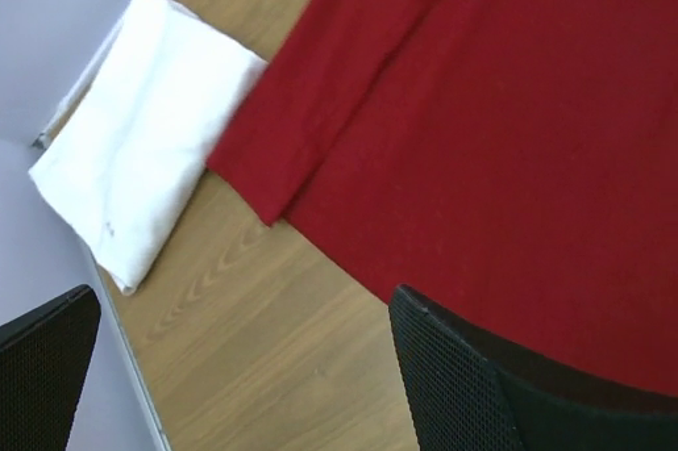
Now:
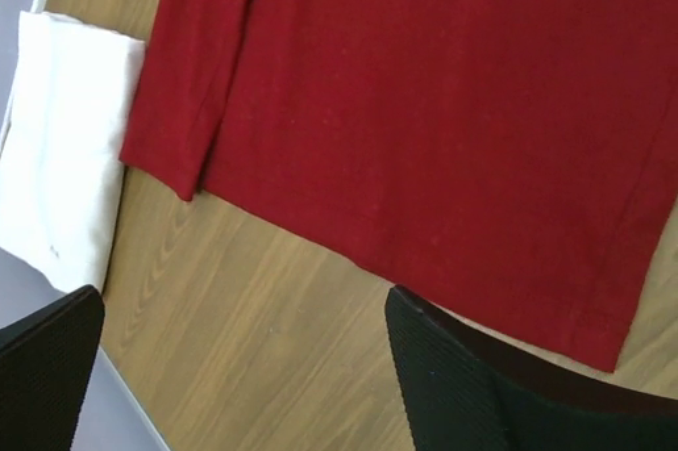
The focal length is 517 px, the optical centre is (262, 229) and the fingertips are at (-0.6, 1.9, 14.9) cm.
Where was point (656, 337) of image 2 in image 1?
out of view
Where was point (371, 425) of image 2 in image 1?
out of view
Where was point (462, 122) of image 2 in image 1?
[572, 245]
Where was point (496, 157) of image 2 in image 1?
[597, 287]
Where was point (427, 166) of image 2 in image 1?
[524, 273]
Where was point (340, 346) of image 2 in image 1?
[384, 408]
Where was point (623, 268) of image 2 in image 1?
out of view
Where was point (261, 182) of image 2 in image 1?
[348, 232]
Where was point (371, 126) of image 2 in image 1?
[478, 218]
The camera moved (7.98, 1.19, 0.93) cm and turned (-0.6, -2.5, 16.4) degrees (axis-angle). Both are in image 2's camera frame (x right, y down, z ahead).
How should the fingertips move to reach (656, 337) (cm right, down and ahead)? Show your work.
Match in image 1: out of view, so can't triangulate
Estimated depth ≈ 23.9 cm
Right of the camera ≈ 18.5 cm
Down from the camera ≈ 5.0 cm
Offset = (right, down, depth) − fingertips = (18.5, 5.0, 23.9) − (-0.6, 1.9, 14.9) = (19.1, 3.1, 9.0) cm
If I closed now, would that point be between the fingertips? no
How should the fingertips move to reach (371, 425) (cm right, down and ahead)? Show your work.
Match in image 1: out of view, so can't triangulate
Estimated depth ≈ 33.3 cm
Right of the camera = (x − centre x) × depth / focal length = (371 − 262) × 33.3 / 517 = 7.0 cm
Down from the camera = (y − centre y) × depth / focal length = (425 − 229) × 33.3 / 517 = 12.6 cm
Offset = (right, down, depth) − fingertips = (7.0, 12.6, 33.3) − (-0.6, 1.9, 14.9) = (7.6, 10.7, 18.4) cm
If I closed now, would that point be between the fingertips? no
